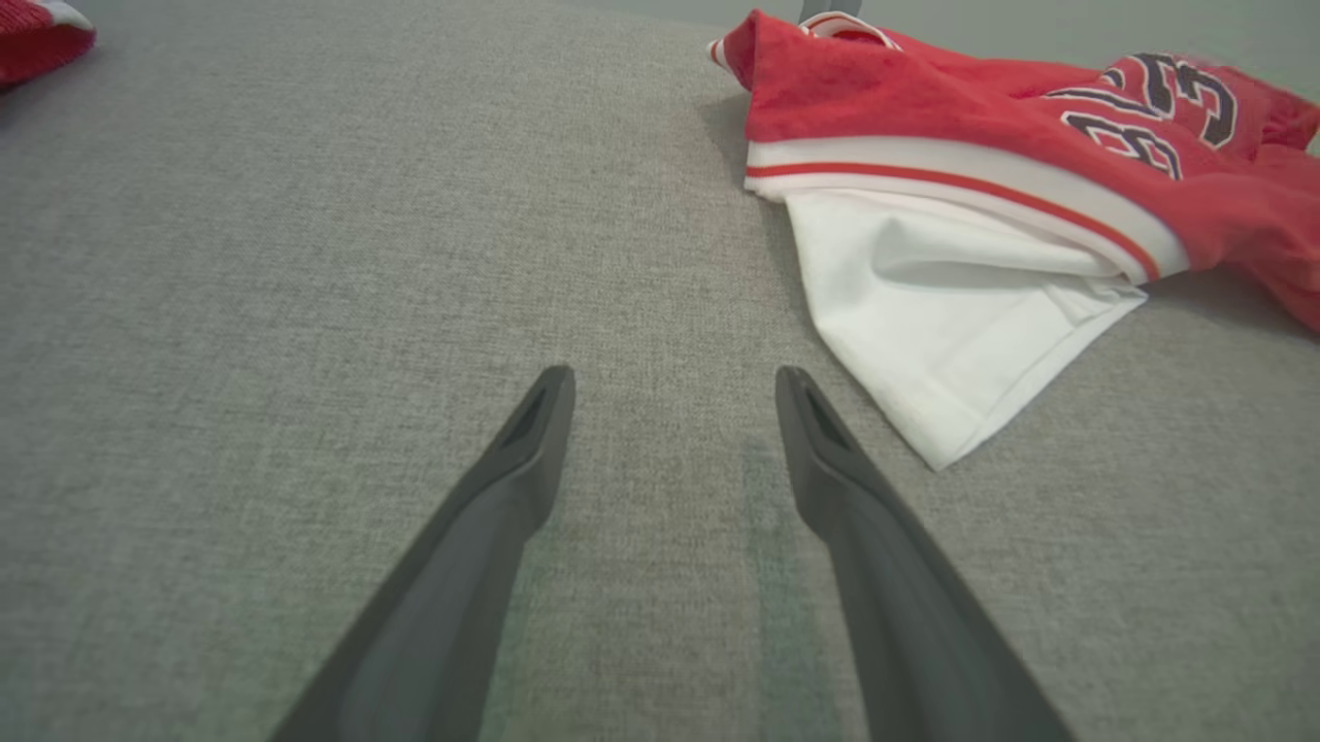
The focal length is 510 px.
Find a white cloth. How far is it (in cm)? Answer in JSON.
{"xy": [960, 302], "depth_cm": 14.6}
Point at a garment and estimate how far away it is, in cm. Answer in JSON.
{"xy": [1001, 187], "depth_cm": 14.7}
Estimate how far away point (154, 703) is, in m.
0.077
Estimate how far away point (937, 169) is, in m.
0.152
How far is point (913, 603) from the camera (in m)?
0.062
